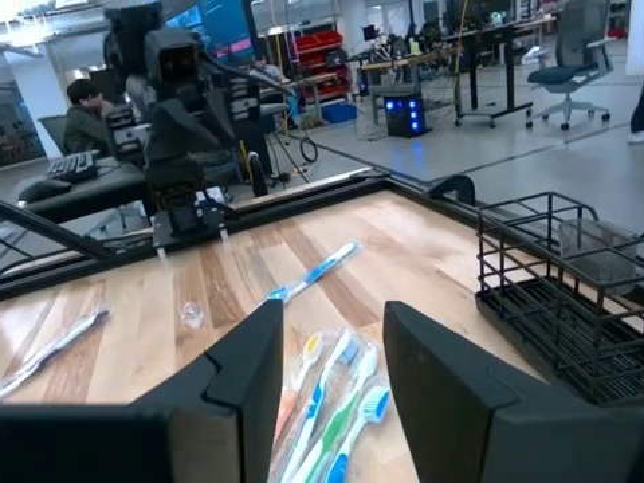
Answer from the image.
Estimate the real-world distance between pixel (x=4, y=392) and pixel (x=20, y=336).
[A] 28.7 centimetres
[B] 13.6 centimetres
B
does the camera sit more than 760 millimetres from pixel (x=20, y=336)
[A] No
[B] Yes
A
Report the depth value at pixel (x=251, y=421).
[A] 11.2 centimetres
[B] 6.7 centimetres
B
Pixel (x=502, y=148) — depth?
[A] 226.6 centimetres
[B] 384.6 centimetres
B
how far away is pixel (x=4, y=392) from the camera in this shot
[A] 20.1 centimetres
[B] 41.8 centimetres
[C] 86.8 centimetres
B
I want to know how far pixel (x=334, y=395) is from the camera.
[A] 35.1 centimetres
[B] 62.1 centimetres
A
